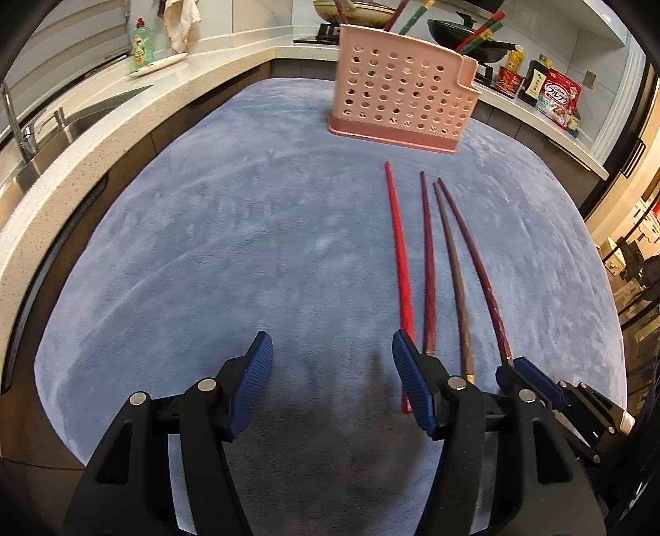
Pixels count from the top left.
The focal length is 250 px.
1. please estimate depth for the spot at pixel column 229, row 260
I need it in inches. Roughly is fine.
7 inches
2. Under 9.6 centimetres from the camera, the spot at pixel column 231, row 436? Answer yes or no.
yes
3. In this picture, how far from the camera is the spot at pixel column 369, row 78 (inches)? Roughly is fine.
9 inches
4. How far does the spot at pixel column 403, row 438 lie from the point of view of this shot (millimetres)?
120 millimetres
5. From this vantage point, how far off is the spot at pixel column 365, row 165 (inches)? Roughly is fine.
10 inches
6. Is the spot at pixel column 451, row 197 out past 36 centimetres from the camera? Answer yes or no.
no
